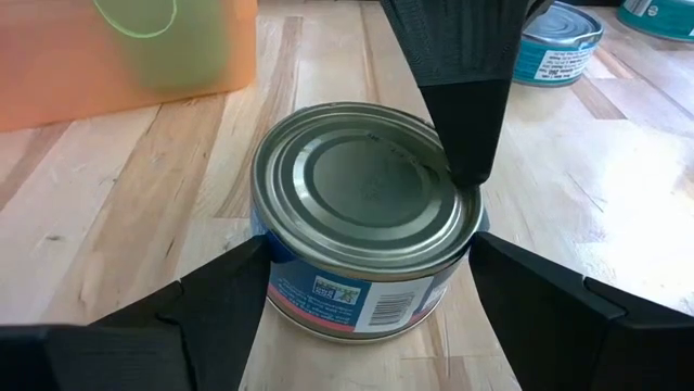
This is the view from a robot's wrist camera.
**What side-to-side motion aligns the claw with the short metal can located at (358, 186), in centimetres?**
0.6 to the left

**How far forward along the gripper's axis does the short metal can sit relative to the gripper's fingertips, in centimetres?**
1.3

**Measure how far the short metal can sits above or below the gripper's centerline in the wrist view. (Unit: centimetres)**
1.7 up

